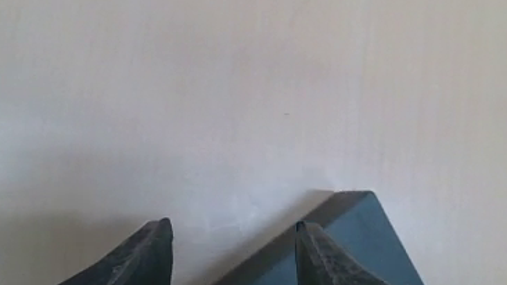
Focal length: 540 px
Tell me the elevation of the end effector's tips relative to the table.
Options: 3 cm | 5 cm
5 cm
